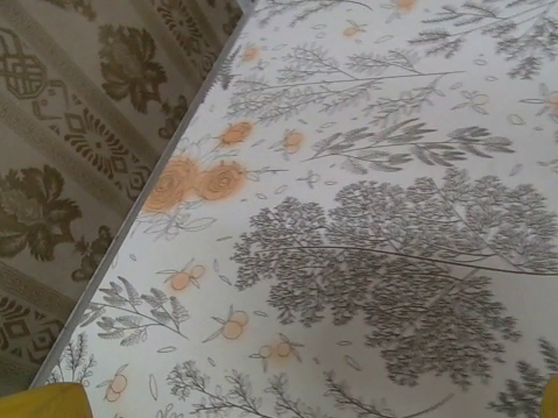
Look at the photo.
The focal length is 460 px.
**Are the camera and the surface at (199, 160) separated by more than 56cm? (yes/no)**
No

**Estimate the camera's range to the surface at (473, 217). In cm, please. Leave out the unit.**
20.4

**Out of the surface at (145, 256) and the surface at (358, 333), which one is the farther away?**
surface at (145, 256)

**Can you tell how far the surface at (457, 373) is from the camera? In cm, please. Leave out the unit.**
16.9

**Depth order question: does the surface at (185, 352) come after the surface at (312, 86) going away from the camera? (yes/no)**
No

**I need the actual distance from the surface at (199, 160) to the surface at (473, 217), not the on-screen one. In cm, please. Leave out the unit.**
17.7

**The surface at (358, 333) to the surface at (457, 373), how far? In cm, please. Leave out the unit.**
4.4

